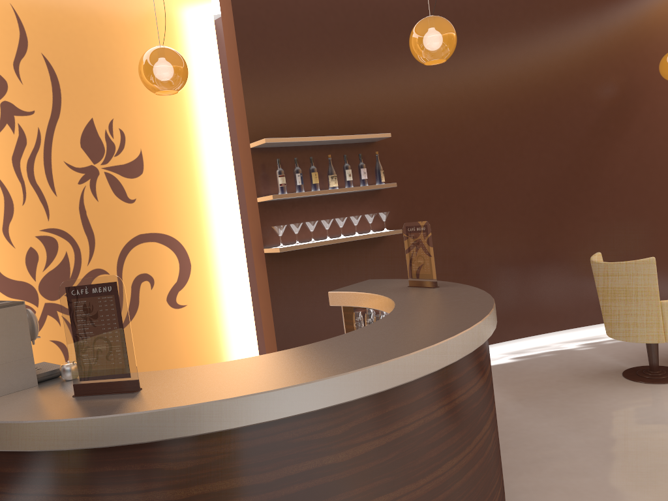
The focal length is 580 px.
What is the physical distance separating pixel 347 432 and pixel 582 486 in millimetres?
1845

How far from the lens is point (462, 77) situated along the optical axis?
5.73m

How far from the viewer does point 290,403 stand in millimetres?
1857

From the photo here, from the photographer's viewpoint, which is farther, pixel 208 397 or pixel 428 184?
pixel 428 184

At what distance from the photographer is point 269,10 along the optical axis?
191 inches

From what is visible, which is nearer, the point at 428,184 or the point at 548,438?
the point at 548,438

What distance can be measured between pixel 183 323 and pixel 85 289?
123 inches

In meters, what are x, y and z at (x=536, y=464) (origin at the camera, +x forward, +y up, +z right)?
(3.44, -1.27, 1.21)

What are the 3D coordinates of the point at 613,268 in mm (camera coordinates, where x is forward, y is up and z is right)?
(4476, -139, 2163)

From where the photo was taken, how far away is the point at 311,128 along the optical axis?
199 inches

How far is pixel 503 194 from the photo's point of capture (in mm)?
5905

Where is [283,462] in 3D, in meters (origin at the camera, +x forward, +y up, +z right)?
(1.91, -0.70, -0.17)

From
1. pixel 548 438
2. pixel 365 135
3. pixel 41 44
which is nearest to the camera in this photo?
pixel 548 438

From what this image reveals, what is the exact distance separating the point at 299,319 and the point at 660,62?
14.0 feet

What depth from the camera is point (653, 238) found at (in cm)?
624

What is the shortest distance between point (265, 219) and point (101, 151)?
4.63 feet

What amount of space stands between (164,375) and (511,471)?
2.22m

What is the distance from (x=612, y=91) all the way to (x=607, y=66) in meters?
0.26

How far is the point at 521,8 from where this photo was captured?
232 inches

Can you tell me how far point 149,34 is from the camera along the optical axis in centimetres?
497

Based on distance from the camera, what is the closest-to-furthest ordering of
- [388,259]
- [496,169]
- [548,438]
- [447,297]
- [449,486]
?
[449,486] → [447,297] → [548,438] → [388,259] → [496,169]

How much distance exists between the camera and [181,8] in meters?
5.19

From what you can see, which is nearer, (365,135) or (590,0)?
(365,135)
